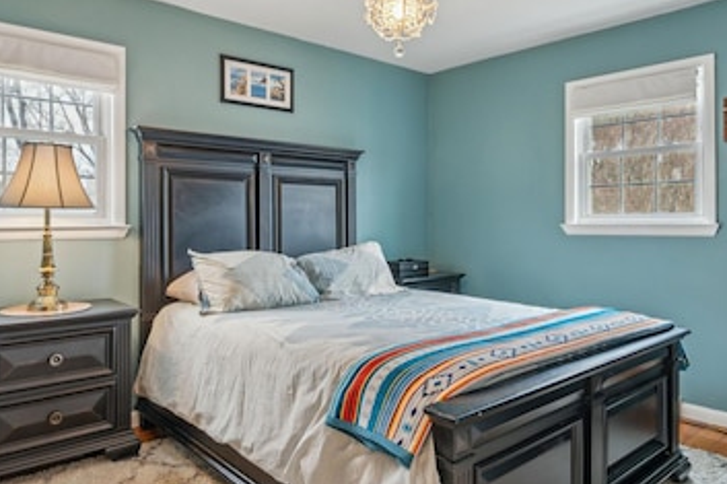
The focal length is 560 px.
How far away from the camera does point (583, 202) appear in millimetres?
4090

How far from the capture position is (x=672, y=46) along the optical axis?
142 inches

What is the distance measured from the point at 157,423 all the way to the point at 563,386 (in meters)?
2.24

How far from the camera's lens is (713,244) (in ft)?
11.3

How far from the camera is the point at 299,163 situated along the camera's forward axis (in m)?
4.00

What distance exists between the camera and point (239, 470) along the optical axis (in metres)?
2.41

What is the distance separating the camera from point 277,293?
9.82ft

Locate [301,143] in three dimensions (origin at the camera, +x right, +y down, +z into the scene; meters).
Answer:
(-0.47, -0.72, 4.08)

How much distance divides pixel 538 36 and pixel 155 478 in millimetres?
3703

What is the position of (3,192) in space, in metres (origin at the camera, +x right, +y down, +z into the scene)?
(-1.73, -0.23, 2.59)

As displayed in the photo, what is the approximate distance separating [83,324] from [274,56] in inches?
89.6

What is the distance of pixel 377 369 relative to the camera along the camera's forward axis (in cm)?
180

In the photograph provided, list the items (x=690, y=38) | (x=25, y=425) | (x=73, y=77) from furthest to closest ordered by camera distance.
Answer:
1. (x=690, y=38)
2. (x=73, y=77)
3. (x=25, y=425)

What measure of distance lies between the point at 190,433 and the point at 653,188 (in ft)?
10.7

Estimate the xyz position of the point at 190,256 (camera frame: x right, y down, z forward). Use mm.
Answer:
(-1041, 87, 3288)

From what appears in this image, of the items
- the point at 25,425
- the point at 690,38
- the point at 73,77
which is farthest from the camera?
the point at 690,38

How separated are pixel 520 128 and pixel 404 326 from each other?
2.48 m

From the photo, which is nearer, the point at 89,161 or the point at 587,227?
the point at 89,161

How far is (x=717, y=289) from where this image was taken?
11.3ft

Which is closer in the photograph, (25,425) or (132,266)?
(25,425)

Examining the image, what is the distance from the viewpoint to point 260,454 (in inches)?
84.4

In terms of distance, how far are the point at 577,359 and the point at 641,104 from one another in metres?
2.33
